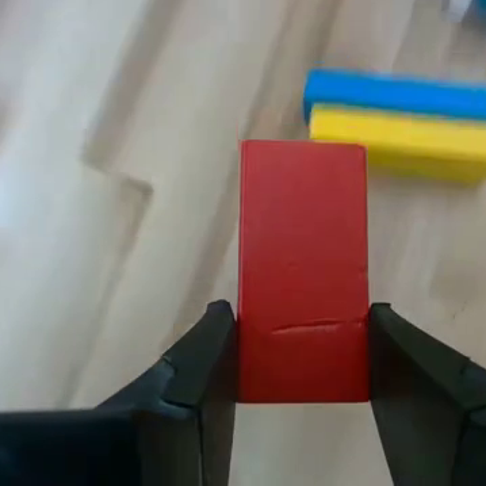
Need to know how long the red block near x=303, y=230 is before moving on.
Options: 0.06 metres | 0.11 metres

0.06 metres

What's the grasp width for the red block near x=303, y=230 (m)?

0.03 metres.

What's the depth of the yellow block near x=427, y=146 in this frame?
Options: 0.30 metres | 0.17 metres | 0.55 metres

0.17 metres

